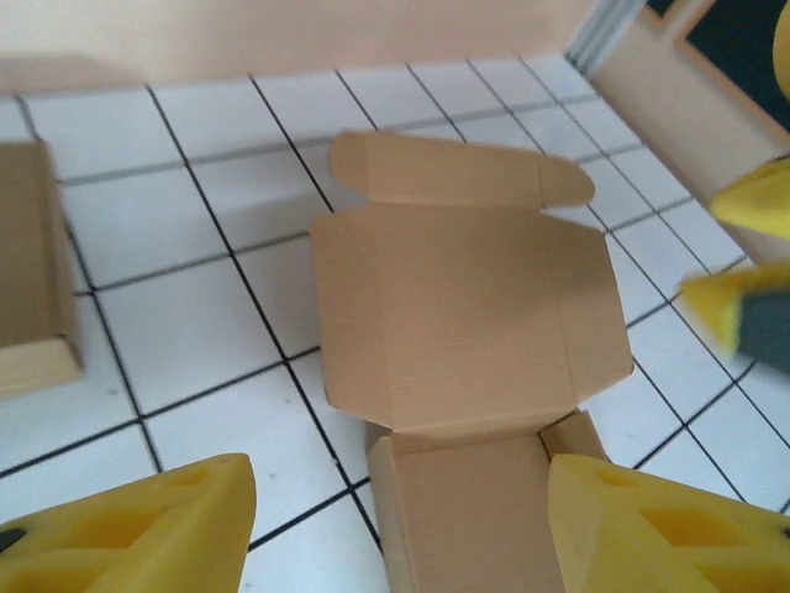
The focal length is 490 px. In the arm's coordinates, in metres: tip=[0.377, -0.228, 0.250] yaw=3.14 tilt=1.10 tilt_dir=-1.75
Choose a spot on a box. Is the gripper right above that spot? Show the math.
Box: pixel (40, 357)
Spot straight below the gripper: (264, 581)
Gap right in the image ≈ -0.144 m
Gap up in the image ≈ 0.102 m
Image right, in the arm's axes = (cos(yaw), sin(yaw)) = (cos(3.14), sin(3.14)) = (-1.000, 0.002)
Image up, in the arm's axes = (-sin(yaw), cos(yaw)) = (-0.002, -1.000)
Move = gap right × image right + gap up × image up = -0.144 × (-1.000, 0.002) + 0.102 × (-0.002, -1.000) = (0.144, -0.102) m
Target = tip + move = (0.377, -0.228) + (0.144, -0.102) = (0.521, -0.330) m
Length of the move = √(0.144² + (-0.102)²) = 0.176 m
Lined up (within 0.02 m)? 0.176 ≥ 0.02, so no
